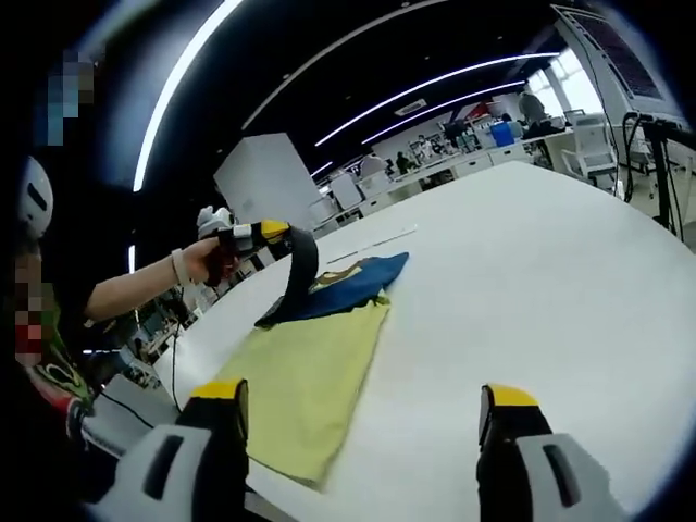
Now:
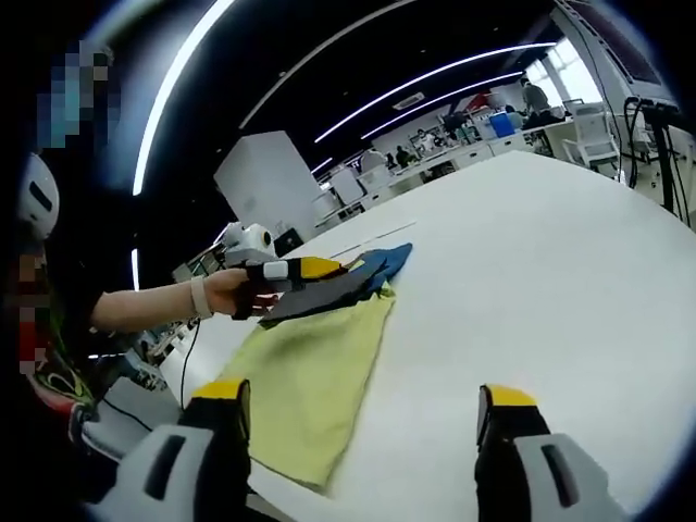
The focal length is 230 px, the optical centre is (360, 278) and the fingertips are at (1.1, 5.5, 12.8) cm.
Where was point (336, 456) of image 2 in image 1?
[331, 454]
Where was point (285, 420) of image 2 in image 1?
[282, 419]
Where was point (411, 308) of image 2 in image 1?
[407, 315]
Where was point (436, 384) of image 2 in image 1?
[429, 388]
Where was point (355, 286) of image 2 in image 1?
[351, 292]
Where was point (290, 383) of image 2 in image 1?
[287, 384]
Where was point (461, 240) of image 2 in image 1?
[457, 251]
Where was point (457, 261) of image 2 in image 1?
[452, 271]
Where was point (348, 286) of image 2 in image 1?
[345, 292]
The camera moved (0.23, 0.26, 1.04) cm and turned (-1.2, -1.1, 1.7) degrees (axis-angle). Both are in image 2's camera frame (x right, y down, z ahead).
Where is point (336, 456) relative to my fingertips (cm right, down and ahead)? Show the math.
In image 1: (331, 454)
Lens distortion: too large to triangulate
Depth ≈ 13.2 cm
Right of the camera ≈ -1.8 cm
Down from the camera ≈ 13.2 cm
Offset = (right, down, depth) − fingertips = (-1.8, 13.2, 13.2) − (1.1, 5.5, 12.8) = (-2.9, 7.7, 0.4) cm
Is that point where the fingertips would close? no
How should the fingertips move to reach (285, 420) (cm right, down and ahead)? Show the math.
In image 1: (282, 419)
Lens distortion: too large to triangulate
Depth ≈ 19.1 cm
Right of the camera ≈ -7.6 cm
Down from the camera ≈ 14.3 cm
Offset = (right, down, depth) − fingertips = (-7.6, 14.3, 19.1) − (1.1, 5.5, 12.8) = (-8.7, 8.8, 6.3) cm
Is that point where the fingertips would close? no
